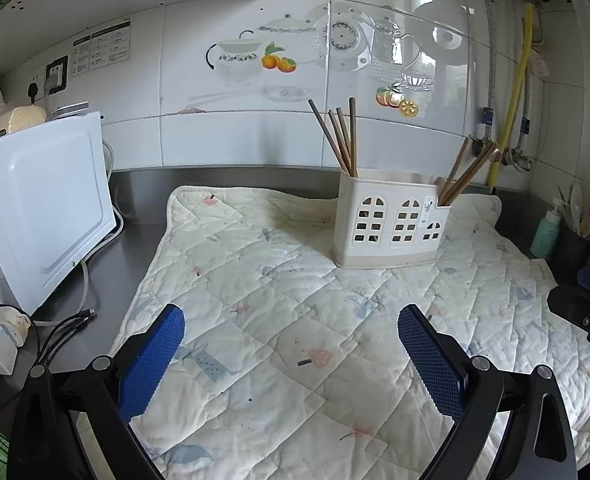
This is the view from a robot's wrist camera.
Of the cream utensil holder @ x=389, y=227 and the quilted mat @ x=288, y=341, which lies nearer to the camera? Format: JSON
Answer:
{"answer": "quilted mat"}
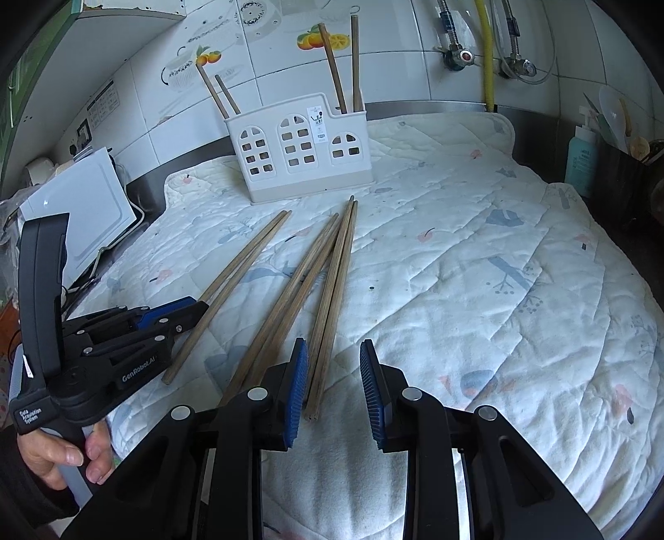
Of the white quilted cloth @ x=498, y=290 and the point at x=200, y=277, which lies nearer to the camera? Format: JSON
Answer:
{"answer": "white quilted cloth @ x=498, y=290"}
